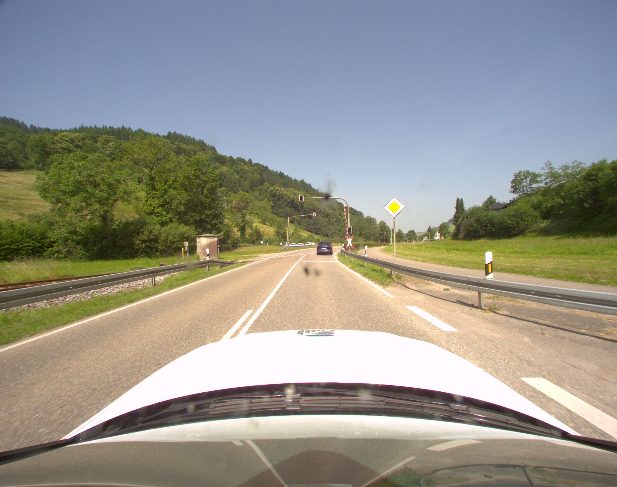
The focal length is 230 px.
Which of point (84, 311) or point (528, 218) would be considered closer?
point (84, 311)

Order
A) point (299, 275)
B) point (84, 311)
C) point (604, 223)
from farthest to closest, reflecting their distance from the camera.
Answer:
point (604, 223)
point (299, 275)
point (84, 311)

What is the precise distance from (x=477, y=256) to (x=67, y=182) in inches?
1426

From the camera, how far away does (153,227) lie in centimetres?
3045

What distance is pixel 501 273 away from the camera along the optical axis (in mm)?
9407

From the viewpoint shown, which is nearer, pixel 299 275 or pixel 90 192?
pixel 299 275

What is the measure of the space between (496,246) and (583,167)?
66744 mm

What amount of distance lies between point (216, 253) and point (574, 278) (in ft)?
75.8

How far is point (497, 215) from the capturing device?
7231cm

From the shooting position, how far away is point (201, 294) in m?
6.87

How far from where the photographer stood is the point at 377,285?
8.26 m

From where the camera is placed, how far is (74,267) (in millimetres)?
19337

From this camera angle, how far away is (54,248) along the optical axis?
2588 centimetres

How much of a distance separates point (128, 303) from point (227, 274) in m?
5.13

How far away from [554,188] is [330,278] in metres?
80.6

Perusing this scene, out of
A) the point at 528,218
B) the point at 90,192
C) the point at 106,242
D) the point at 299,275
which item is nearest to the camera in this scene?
the point at 299,275

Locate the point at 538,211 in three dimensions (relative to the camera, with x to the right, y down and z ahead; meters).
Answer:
(60.68, -8.07, 62.11)

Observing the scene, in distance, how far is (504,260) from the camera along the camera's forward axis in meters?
11.4

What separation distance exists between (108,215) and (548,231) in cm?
8618

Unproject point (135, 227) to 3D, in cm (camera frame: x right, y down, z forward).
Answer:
(-2257, -188, 2937)

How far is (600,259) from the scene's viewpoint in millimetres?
9019

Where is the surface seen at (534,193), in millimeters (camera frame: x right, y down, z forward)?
(70338, -15312, 73361)

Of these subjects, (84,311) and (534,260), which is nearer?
(84,311)
